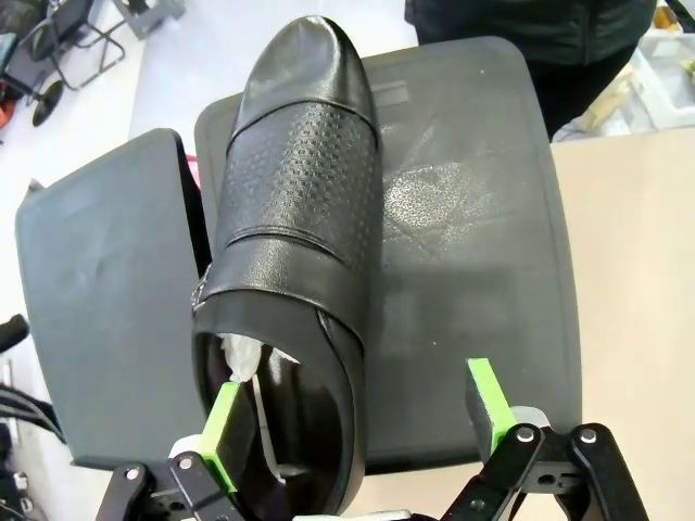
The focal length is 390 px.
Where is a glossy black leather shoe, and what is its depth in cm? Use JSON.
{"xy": [286, 284], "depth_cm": 13.7}
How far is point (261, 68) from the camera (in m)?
0.20
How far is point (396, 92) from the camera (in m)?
0.21
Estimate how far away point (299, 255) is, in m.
0.14
